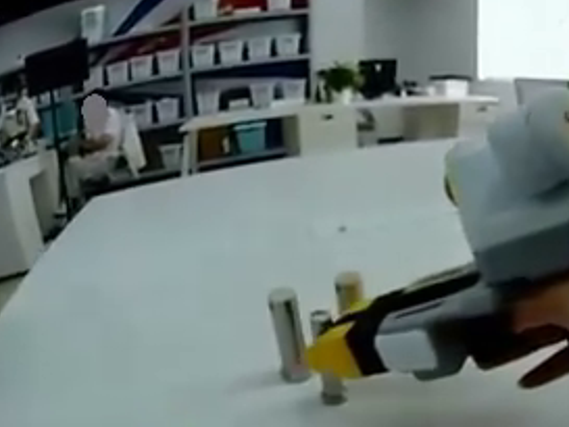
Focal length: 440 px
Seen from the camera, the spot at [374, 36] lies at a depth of 518.5cm.
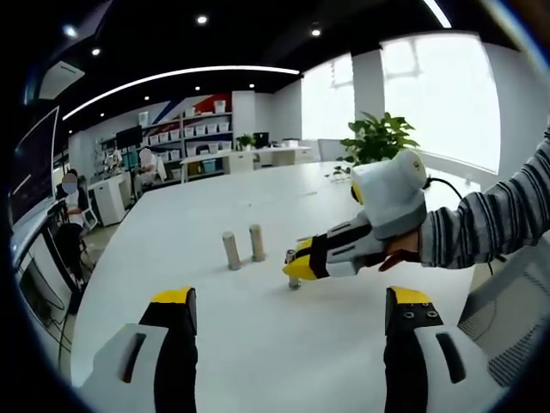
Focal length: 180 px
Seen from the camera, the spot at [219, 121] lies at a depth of 441.2cm.
